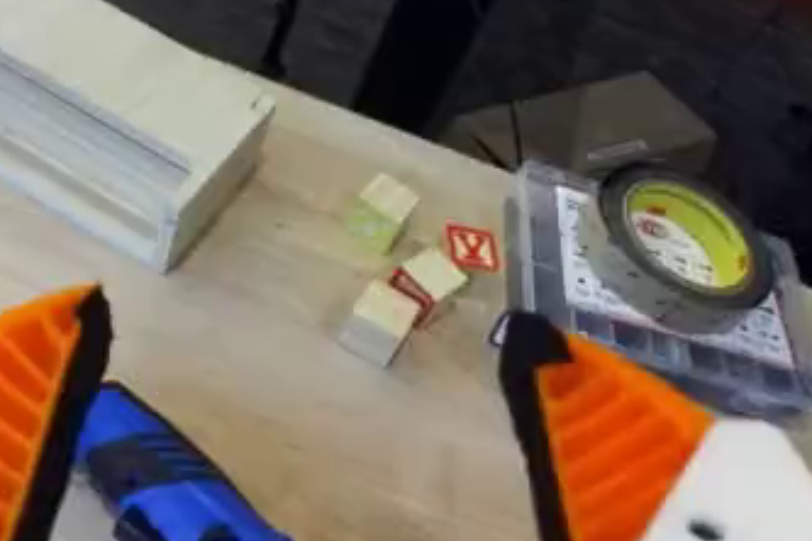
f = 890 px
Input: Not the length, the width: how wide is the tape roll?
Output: 10.8 centimetres
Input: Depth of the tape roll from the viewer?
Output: 55.4 centimetres
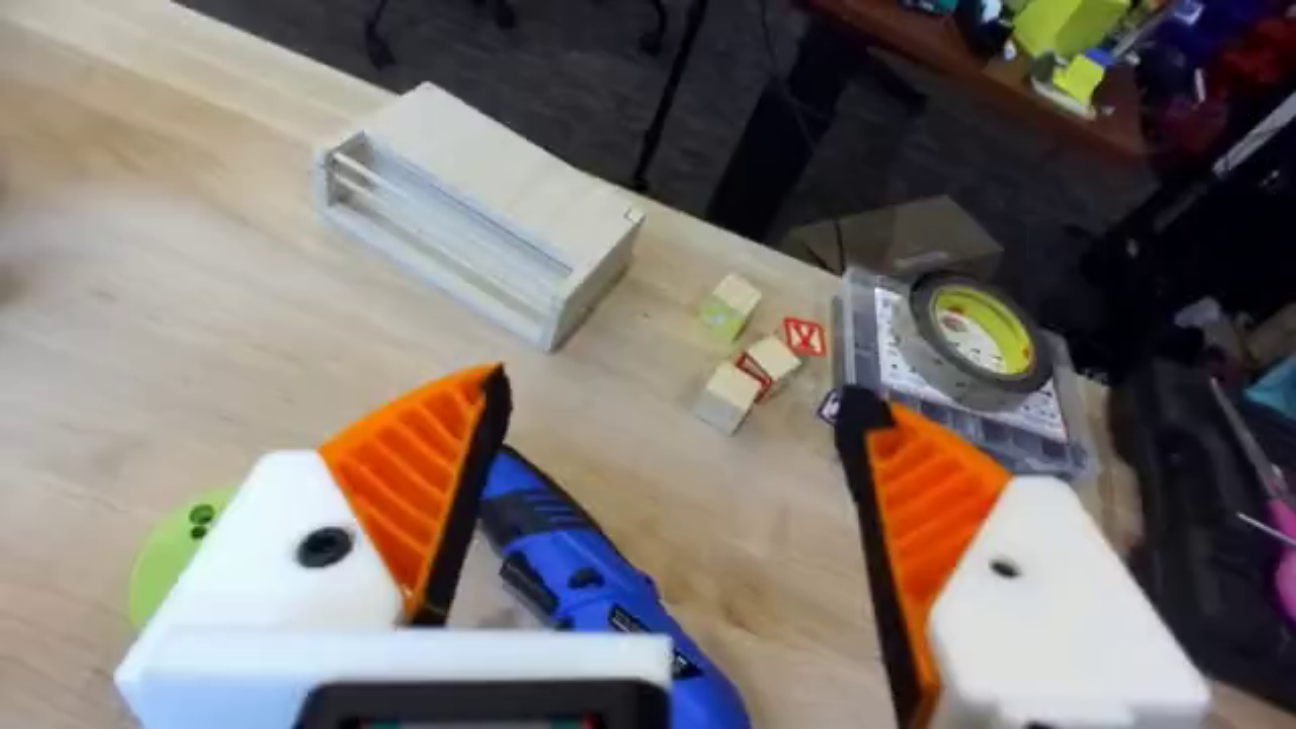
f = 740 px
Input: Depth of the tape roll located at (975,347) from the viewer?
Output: 55.4 centimetres
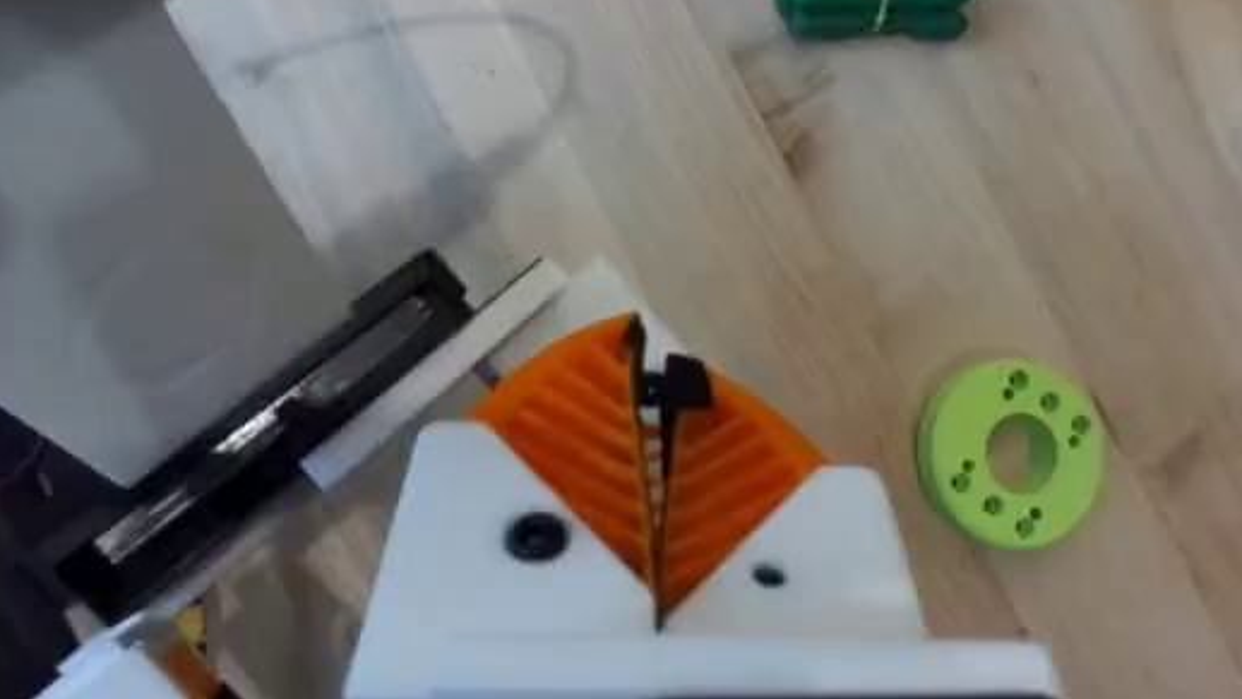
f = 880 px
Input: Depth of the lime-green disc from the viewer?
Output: 41.5 centimetres
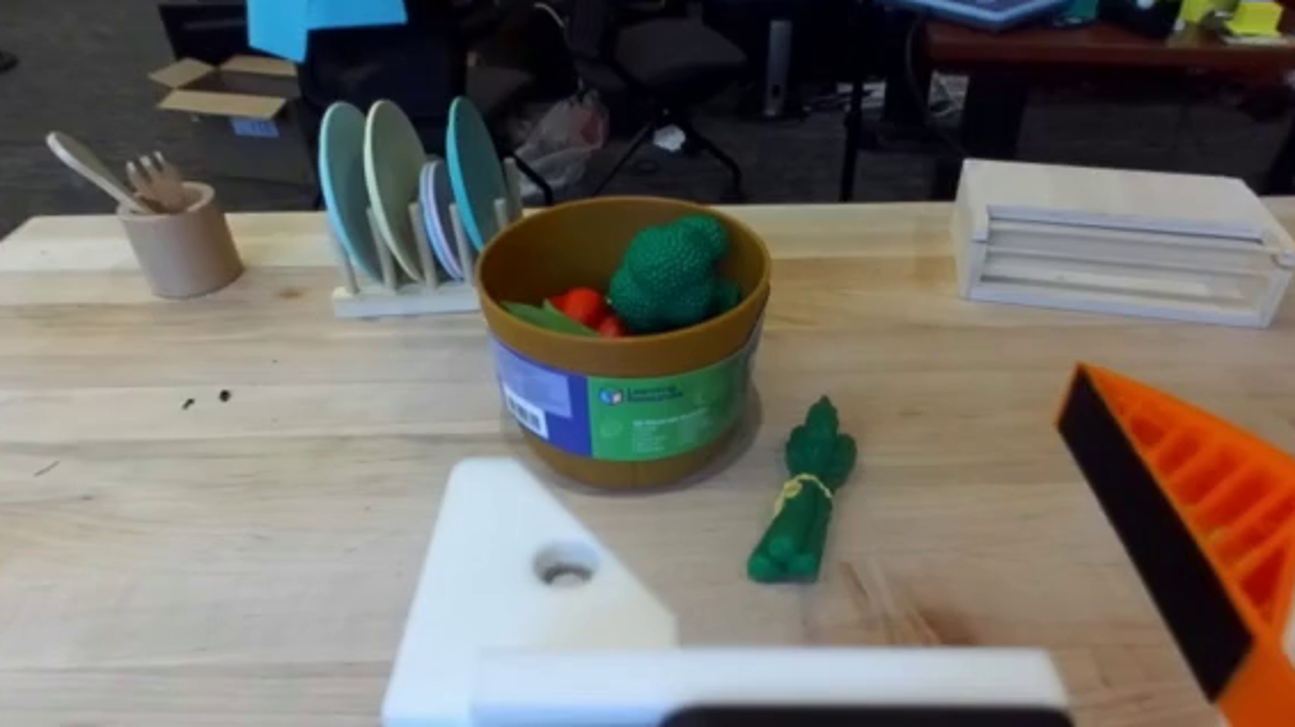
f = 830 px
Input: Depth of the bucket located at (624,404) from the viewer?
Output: 36.4 centimetres
